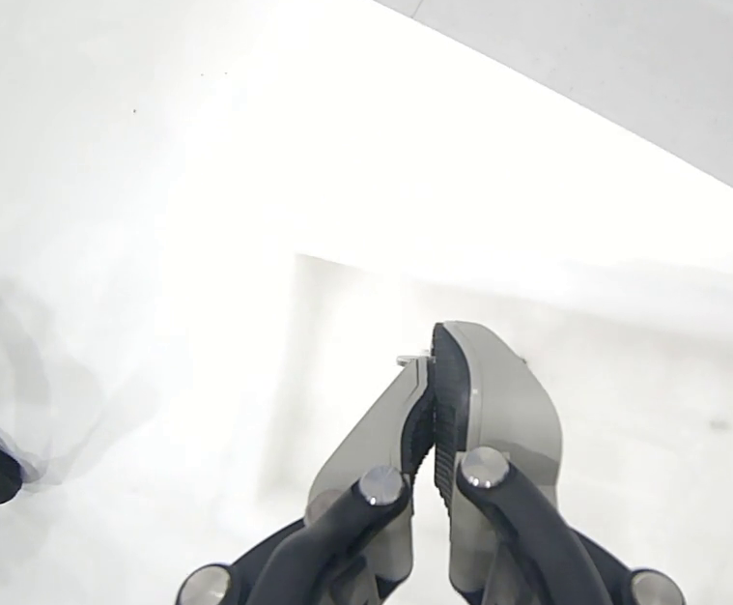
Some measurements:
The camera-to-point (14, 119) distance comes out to 34.8 cm.
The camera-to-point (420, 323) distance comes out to 23.7 cm.
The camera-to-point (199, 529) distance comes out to 28.9 cm.
